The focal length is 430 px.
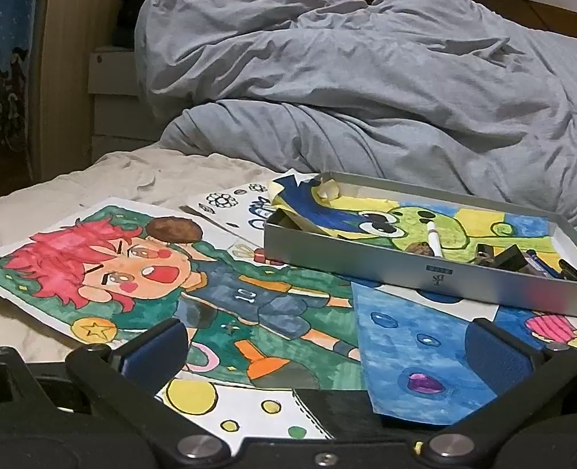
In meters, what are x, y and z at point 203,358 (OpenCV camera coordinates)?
(-0.055, 0.079, 0.265)

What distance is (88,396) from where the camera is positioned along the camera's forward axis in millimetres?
80

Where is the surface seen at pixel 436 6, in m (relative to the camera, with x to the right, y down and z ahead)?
(0.300, -0.477, 0.771)

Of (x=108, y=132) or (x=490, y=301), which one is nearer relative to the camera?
(x=490, y=301)

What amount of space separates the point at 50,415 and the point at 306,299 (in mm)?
297

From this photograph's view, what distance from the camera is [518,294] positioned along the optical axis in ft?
1.133

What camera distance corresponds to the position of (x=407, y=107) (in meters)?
0.639

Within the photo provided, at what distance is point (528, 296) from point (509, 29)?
32.72 inches

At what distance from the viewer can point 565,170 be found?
1.734 ft

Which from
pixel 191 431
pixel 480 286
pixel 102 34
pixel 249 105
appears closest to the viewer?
pixel 191 431

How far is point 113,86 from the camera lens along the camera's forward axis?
1152 millimetres

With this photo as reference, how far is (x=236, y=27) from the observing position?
0.821 metres

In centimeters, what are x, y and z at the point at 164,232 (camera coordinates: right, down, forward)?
(-13.0, -0.2, 44.2)

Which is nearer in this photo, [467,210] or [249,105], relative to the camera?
[467,210]

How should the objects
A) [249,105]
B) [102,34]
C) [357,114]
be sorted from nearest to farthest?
[357,114] < [249,105] < [102,34]

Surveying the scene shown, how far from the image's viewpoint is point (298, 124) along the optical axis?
702mm

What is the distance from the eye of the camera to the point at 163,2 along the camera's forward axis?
0.830 m

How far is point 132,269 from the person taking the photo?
35.8 centimetres

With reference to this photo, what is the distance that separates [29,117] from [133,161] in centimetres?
58.6

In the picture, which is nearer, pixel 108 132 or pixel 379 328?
pixel 379 328

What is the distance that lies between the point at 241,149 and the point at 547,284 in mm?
553

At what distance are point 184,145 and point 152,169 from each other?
13.9 centimetres

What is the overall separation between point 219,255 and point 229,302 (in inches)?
3.38
